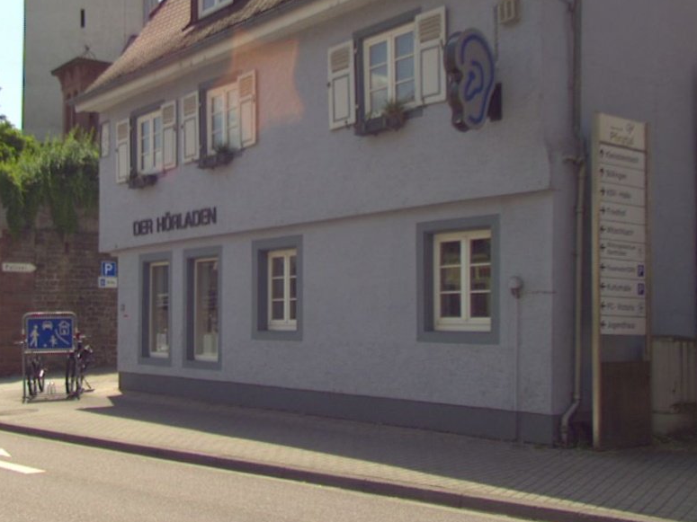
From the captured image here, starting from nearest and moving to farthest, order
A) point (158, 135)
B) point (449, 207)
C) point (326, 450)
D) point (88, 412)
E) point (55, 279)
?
1. point (326, 450)
2. point (449, 207)
3. point (88, 412)
4. point (158, 135)
5. point (55, 279)

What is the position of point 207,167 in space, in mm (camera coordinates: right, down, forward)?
(-2312, -1489, 14566)

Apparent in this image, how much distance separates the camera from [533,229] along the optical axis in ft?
34.5

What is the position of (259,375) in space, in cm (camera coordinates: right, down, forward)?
(-139, 172, 1392)

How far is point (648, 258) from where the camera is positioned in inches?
423

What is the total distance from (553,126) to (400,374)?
3486 millimetres

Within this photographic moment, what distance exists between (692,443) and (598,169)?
316 centimetres

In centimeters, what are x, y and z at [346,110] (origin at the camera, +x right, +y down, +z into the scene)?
(-7, -198, 1251)

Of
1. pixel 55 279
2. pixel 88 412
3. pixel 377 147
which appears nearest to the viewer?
pixel 377 147

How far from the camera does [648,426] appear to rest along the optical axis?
10497mm

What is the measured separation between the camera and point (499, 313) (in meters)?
10.8

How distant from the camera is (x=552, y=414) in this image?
10177 mm

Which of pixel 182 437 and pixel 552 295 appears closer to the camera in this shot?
pixel 552 295

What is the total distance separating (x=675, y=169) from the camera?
11.9 m

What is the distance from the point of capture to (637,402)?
33.7ft

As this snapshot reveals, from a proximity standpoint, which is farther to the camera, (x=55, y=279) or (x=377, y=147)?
(x=55, y=279)

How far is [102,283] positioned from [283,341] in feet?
42.5

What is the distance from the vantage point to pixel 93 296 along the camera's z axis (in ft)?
81.1

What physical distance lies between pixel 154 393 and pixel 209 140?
4.70 metres

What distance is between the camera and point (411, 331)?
11726 mm

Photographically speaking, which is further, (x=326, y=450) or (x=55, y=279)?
(x=55, y=279)

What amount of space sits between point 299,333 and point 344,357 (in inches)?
41.6

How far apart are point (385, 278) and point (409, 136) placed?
1.81 meters
